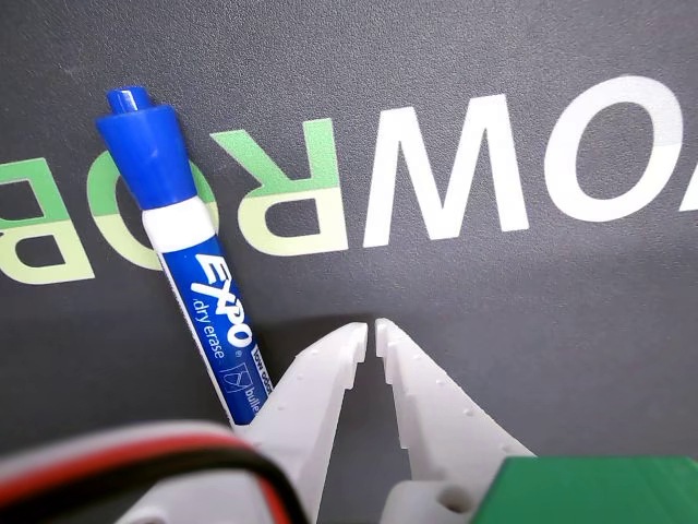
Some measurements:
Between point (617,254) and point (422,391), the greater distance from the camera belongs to point (617,254).
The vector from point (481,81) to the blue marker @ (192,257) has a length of 90 mm.
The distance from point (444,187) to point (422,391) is 58 mm.
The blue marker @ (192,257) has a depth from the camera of 103 mm.
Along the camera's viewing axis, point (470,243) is 118 mm out.
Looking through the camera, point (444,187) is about 111 mm away.
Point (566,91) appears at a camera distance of 100 mm.
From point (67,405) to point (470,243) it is 162 mm.
